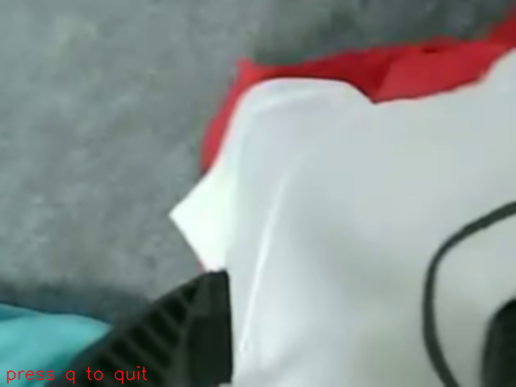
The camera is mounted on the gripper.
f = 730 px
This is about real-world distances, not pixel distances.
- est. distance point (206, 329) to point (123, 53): 0.253 m
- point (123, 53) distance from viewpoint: 0.352 m
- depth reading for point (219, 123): 0.332 m
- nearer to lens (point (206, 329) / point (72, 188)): Point (206, 329)
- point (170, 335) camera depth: 0.116 m
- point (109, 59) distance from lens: 0.354 m
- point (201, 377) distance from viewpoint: 0.123 m
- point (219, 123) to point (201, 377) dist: 0.218 m
